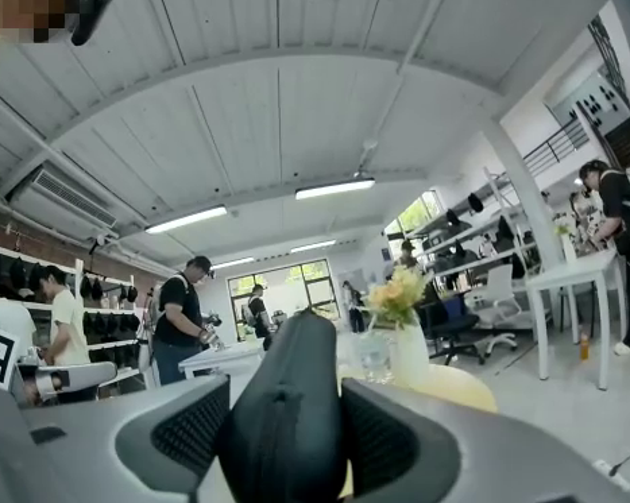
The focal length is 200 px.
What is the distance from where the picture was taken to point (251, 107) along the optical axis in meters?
1.837

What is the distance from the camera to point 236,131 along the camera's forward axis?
2.058 m

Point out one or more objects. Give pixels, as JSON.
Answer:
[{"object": "case", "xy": [289, 390]}]

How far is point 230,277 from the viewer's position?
5346 millimetres

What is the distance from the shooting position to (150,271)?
12.948ft

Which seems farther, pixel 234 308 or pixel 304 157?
pixel 234 308

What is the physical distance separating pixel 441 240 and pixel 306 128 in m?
2.729

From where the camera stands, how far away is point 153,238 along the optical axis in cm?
333.5

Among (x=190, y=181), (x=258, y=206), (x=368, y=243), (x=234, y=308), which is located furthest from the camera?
(x=368, y=243)

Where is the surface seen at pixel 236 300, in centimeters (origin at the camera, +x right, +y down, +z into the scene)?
(-215.6, 132.6, 521.2)

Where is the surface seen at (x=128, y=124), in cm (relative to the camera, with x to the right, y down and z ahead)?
(-177.3, -135.2, 138.8)

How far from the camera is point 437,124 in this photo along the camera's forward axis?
8.702ft

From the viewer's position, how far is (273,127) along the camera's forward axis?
2.173 metres

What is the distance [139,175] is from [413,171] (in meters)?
4.557

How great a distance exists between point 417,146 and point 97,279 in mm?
5047

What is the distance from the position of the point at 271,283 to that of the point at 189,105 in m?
4.692

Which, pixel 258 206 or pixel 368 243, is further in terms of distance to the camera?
pixel 368 243

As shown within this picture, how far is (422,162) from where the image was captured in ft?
11.691
